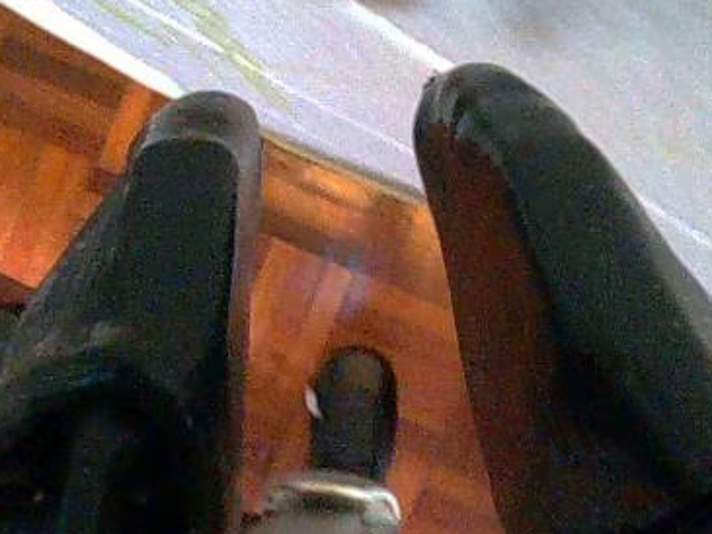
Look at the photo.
For the spot at (449, 443) versus the spot at (207, 106), the deeper object is the spot at (449, 443).
In this image, the depth of the spot at (307, 67) is roughly 20.3 cm.
Checking the spot at (432, 10) against the spot at (285, 262), the farther from the camera turns out to be the spot at (285, 262).
The actual distance between the spot at (428, 529) and the spot at (449, 443) is close to 7.7 cm.
The camera is separated from the spot at (428, 529) by 71.4 cm.
The camera is separated from the spot at (508, 193) by 8.0 cm.
